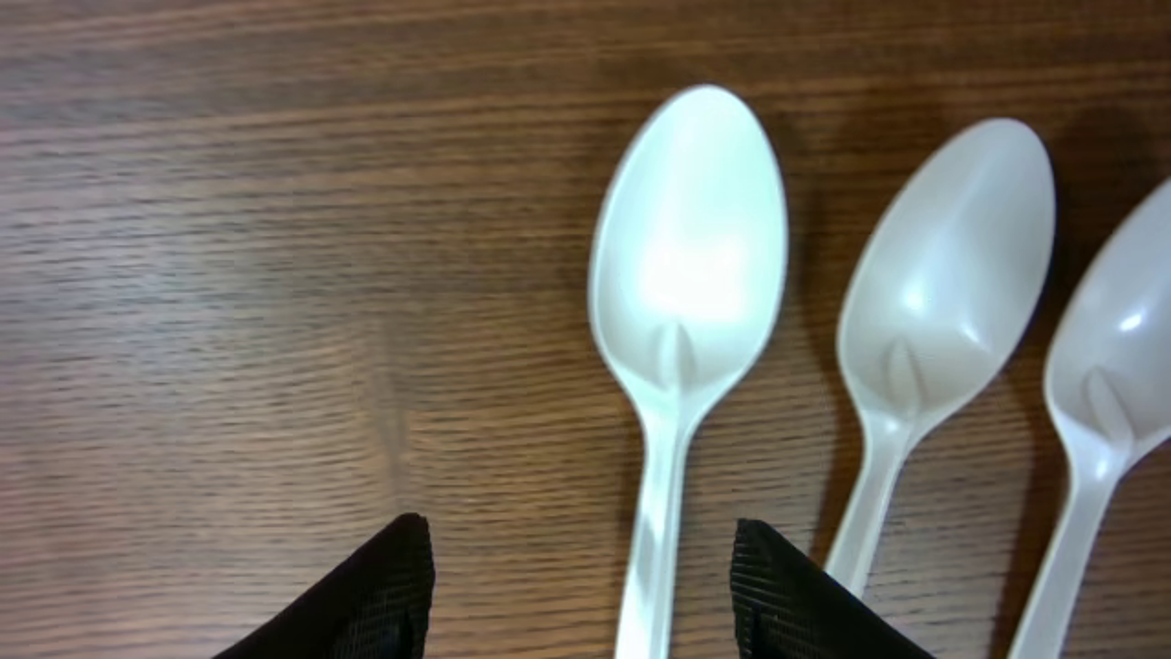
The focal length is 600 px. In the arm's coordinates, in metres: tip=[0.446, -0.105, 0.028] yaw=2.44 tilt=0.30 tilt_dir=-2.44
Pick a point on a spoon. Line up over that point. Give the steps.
Spoon: pixel (948, 275)
Spot straight below the gripper: (571, 459)
Error right in the picture ≈ 0.074 m
Error up in the picture ≈ 0.041 m
Picture right, in the arm's axes = (cos(yaw), sin(yaw)) = (cos(2.44), sin(2.44)) = (-0.764, 0.645)
Picture up, in the arm's axes = (-sin(yaw), cos(yaw)) = (-0.645, -0.764)
Move = error right × picture right + error up × picture up = 0.074 × (-0.764, 0.645) + 0.041 × (-0.645, -0.764) = (-0.083, 0.016) m
New position = tip + move = (0.446, -0.105) + (-0.083, 0.016) = (0.363, -0.089) m
Length of the move = √((-0.083)² + 0.016²) = 0.085 m
Lined up before moving (within 0.02 m)? 0.085 ≥ 0.02, so no
